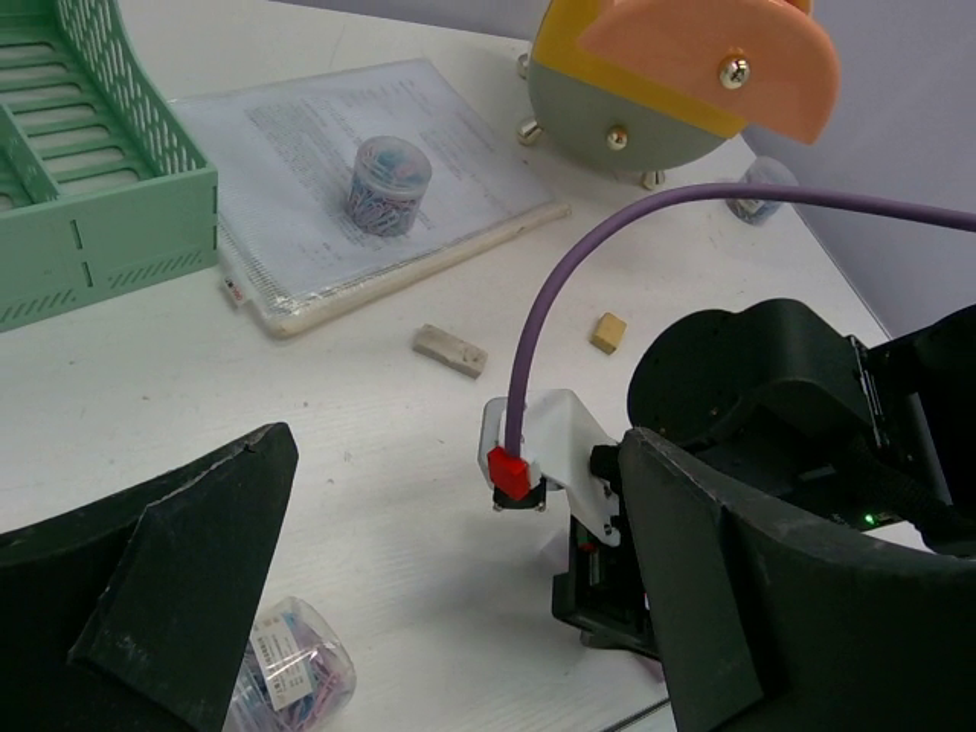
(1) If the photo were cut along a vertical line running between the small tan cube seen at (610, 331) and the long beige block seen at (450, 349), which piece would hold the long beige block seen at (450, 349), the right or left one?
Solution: Left.
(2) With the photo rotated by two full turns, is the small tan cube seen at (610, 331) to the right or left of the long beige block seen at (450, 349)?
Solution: Right.
